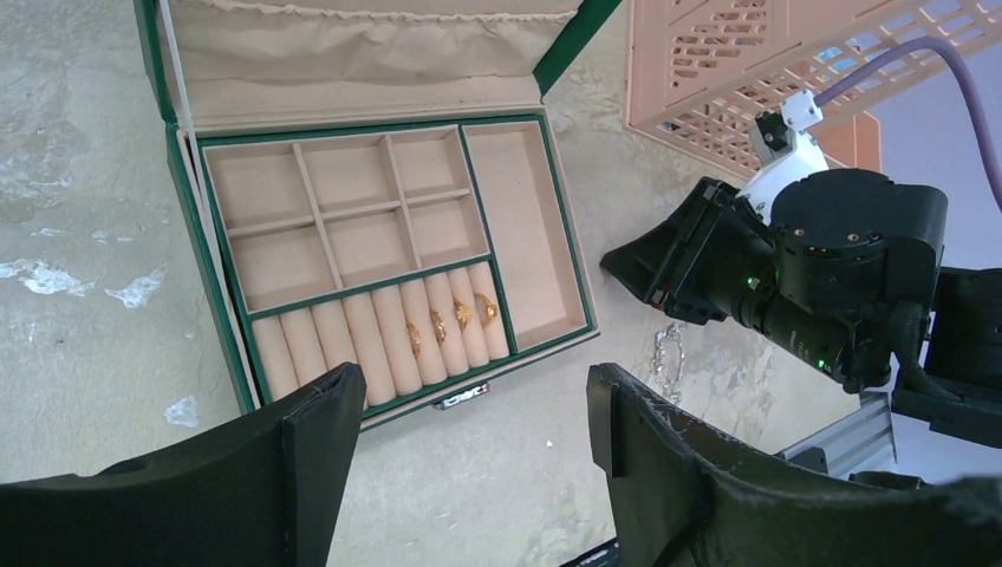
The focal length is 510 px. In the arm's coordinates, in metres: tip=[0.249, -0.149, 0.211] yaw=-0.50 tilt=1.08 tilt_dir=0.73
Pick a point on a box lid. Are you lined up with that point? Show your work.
Box lid: pixel (311, 62)
Going straight down, the gripper lands at: (322, 370)
Gap right in the image ≈ -0.034 m
Gap up in the image ≈ 0.149 m
Image right, in the arm's axes = (cos(yaw), sin(yaw)) = (cos(-0.50), sin(-0.50)) = (0.878, -0.479)
Image up, in the arm's axes = (-sin(yaw), cos(yaw)) = (0.479, 0.878)
Move = gap right × image right + gap up × image up = -0.034 × (0.878, -0.479) + 0.149 × (0.479, 0.878) = (0.042, 0.147) m
New position = tip + move = (0.249, -0.149) + (0.042, 0.147) = (0.291, -0.002) m
Length of the move = √(0.042² + 0.147²) = 0.153 m
Lined up (within 0.02 m)? 0.153 ≥ 0.02, so no
